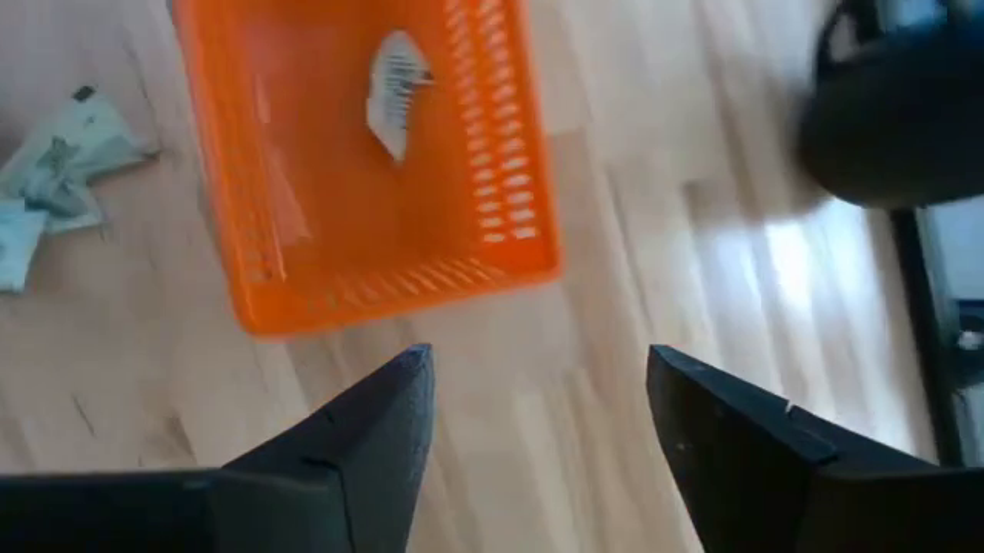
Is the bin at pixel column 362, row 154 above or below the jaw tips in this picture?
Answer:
above
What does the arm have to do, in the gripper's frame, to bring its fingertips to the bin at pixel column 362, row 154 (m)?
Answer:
left by 0.068 m / up by 0.031 m / forward by 0.121 m
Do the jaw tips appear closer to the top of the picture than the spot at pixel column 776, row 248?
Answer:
no
